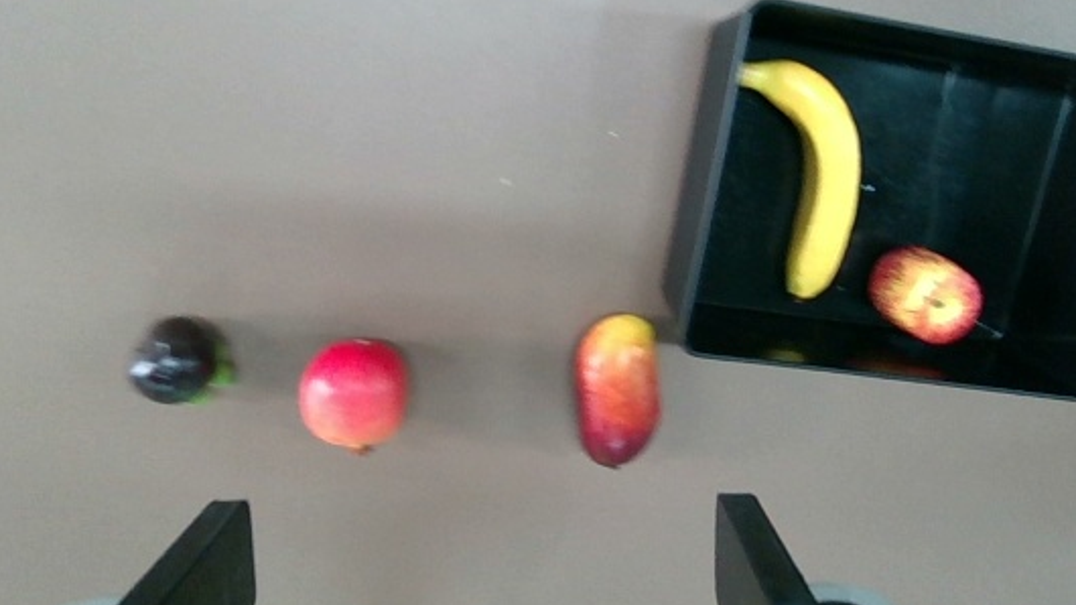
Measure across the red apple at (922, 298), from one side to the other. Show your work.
Actual span ~ 6.1 cm
Edge pixels: (905, 329), (945, 258)
Span in pixels = sqrt((945 - 905)**2 + (329 - 258)**2) = 81 px
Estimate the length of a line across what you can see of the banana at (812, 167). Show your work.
Actual span ~ 16.4 cm
Edge pixels: (787, 59), (836, 271)
Span in pixels = sqrt((836 - 787)**2 + (271 - 59)**2) = 218 px
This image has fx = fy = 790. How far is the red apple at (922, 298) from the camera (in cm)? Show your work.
Depth = focal length * actual span / span in pixels = 790 * 6.1 / 81 = 59.5 cm
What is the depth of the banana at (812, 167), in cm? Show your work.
Depth = focal length * actual span / span in pixels = 790 * 16.4 / 218 = 59.4 cm
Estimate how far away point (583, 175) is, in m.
0.603
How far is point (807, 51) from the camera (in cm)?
60.0
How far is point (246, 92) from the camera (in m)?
0.567
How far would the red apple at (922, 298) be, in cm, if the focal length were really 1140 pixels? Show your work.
Depth = focal length * actual span / span in pixels = 1140 * 6.1 / 81 = 85.9 cm
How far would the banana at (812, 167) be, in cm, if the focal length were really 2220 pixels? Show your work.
Depth = focal length * actual span / span in pixels = 2220 * 16.4 / 218 = 167.0 cm
